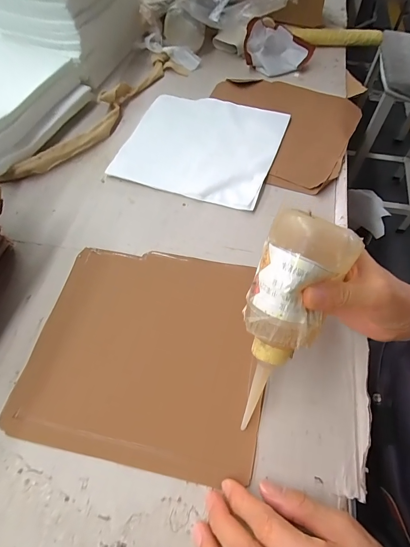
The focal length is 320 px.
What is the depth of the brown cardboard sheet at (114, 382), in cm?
31.0
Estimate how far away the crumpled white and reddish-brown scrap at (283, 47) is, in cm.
52.3
